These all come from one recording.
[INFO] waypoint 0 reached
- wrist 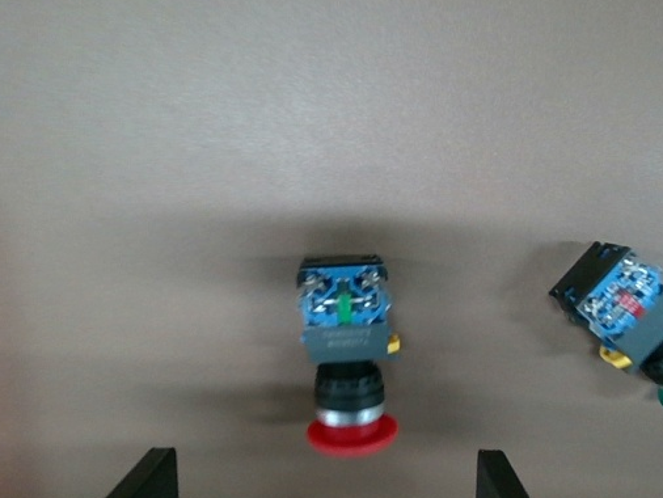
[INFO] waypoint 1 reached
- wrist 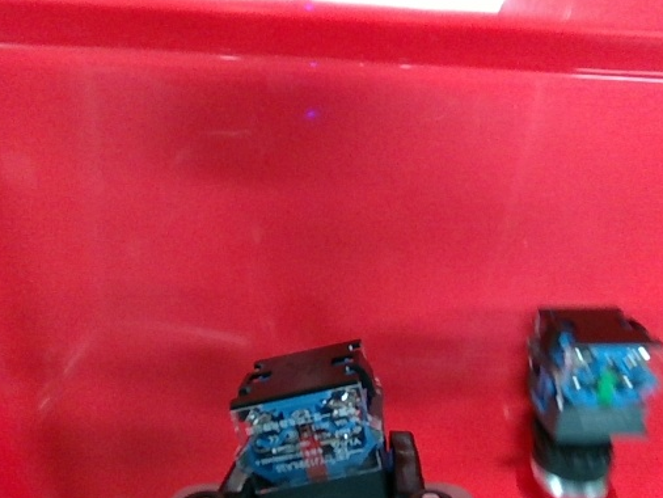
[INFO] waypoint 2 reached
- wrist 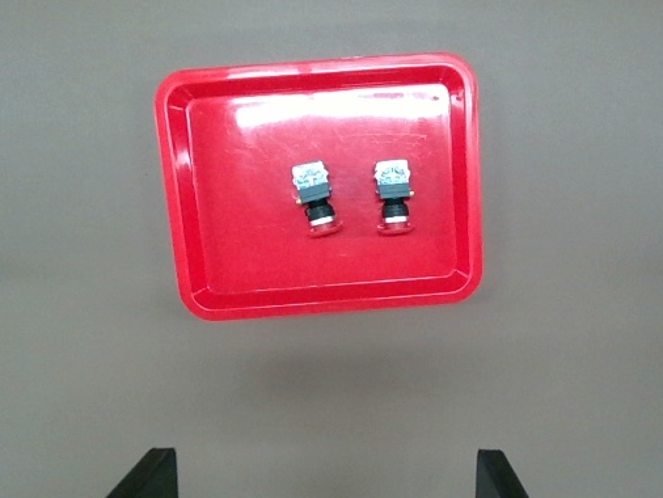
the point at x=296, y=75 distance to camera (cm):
52
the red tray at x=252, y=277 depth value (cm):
58
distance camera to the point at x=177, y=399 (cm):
60
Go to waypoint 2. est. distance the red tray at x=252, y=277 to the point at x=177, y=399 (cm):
17
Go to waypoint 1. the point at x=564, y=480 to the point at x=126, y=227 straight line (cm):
18
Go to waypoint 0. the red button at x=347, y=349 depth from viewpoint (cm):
20
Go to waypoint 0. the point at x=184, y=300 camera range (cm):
22
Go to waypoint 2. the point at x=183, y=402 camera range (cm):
60
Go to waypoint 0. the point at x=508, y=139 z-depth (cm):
22
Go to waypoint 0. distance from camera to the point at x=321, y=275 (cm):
20
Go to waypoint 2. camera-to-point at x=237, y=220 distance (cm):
57
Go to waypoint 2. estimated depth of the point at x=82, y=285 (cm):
59
